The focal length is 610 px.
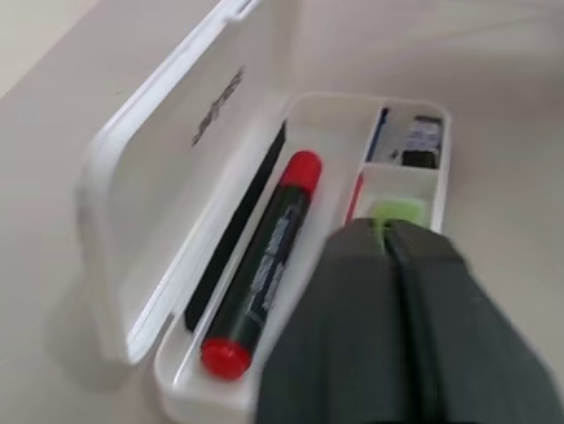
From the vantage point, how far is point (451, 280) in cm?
7.2

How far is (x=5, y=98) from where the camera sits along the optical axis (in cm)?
38.2

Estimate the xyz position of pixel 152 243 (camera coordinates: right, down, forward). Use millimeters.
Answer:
(-41, 10, 201)

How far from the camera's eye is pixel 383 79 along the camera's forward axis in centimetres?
36.4

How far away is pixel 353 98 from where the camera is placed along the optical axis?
0.329m

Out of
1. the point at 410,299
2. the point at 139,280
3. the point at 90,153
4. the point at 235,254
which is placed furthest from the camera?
the point at 235,254

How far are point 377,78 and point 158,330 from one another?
222mm

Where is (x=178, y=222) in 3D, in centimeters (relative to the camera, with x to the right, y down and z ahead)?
(-3.7, 0.4, 22.5)

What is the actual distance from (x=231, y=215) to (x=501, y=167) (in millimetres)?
136

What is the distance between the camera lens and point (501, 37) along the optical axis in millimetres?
400

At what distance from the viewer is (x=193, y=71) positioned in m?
0.201

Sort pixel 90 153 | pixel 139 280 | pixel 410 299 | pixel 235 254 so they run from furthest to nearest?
pixel 235 254, pixel 139 280, pixel 90 153, pixel 410 299

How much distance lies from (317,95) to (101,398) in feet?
0.629

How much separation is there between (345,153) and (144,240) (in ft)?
0.470

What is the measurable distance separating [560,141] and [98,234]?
9.79 inches

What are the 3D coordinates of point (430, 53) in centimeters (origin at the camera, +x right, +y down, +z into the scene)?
(9.6, -10.3, 38.7)

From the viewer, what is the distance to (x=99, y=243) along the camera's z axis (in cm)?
15.6

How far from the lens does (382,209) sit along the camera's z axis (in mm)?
258

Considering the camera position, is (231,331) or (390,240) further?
(231,331)

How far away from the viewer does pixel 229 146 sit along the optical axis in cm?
27.1

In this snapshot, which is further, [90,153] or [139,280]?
[139,280]

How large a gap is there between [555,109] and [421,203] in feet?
0.414

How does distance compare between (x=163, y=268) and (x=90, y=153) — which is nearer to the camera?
(x=90, y=153)
